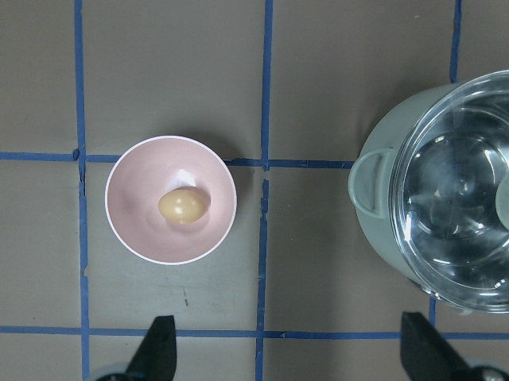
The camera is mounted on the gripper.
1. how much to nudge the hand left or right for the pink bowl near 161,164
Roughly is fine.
135 mm left
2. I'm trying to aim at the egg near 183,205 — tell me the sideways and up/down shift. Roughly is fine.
104 mm left, 8 mm up
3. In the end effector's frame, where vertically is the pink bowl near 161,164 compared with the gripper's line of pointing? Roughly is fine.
57 mm up
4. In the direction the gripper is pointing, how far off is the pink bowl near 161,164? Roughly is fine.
Approximately 316 mm
